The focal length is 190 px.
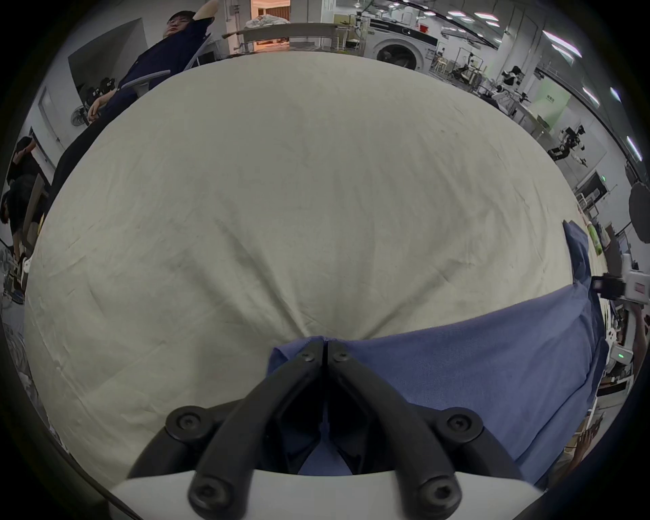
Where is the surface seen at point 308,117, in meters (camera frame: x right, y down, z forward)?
(-0.019, -0.156, 0.171)

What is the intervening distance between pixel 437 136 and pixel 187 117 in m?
0.345

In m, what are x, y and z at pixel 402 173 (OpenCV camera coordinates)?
(0.066, -0.075, 0.146)

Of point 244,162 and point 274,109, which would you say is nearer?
point 244,162

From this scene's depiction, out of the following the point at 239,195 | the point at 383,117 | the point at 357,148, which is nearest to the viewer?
the point at 239,195

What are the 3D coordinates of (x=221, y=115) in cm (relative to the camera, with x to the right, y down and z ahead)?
(-13.0, -18.2, 17.2)

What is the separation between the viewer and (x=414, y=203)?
13.5 centimetres

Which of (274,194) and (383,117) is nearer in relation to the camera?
(274,194)

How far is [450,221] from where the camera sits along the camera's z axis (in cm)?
13.3

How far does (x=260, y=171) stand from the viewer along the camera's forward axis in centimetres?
13.4

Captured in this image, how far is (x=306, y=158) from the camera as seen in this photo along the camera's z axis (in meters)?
0.142

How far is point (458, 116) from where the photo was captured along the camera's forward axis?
0.245m

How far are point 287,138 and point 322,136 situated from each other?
0.033 m

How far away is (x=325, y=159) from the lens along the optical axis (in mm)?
143

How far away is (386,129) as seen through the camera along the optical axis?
0.570ft

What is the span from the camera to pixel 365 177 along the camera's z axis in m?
0.139

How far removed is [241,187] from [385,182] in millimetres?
111

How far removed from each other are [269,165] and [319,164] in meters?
0.040

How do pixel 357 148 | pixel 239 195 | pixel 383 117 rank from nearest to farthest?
pixel 239 195 → pixel 357 148 → pixel 383 117

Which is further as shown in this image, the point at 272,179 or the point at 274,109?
the point at 274,109

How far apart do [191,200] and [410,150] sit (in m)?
0.205

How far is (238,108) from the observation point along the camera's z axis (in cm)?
17.9

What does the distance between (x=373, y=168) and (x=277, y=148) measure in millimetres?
84
